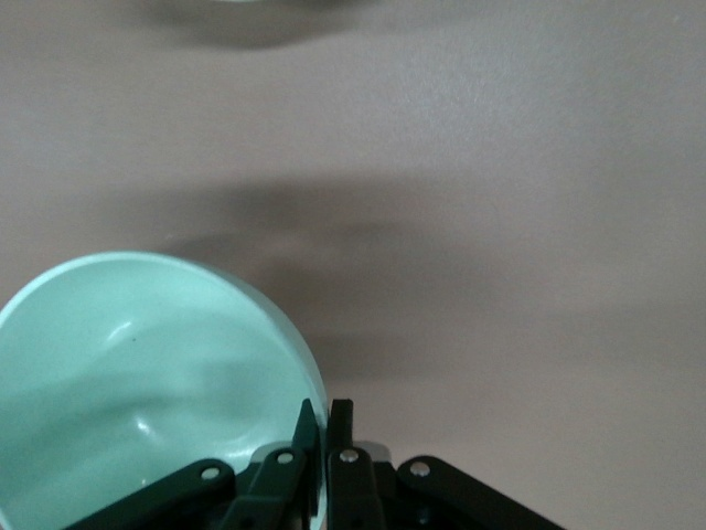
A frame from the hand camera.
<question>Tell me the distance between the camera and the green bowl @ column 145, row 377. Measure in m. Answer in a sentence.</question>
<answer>The green bowl @ column 145, row 377 is at a depth of 0.20 m.</answer>
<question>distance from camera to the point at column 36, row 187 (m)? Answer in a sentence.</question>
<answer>From the viewpoint of this photo, the point at column 36, row 187 is 0.22 m away.</answer>
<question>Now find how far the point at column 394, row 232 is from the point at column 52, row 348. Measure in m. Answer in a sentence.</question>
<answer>Measured in 3D, the distance from the point at column 52, row 348 to the point at column 394, row 232 is 0.16 m.</answer>
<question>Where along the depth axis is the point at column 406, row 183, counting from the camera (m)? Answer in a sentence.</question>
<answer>Relative to the camera, the point at column 406, row 183 sits at a depth of 0.21 m.</answer>
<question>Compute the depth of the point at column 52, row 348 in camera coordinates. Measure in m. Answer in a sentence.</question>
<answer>The camera is separated from the point at column 52, row 348 by 0.17 m.</answer>
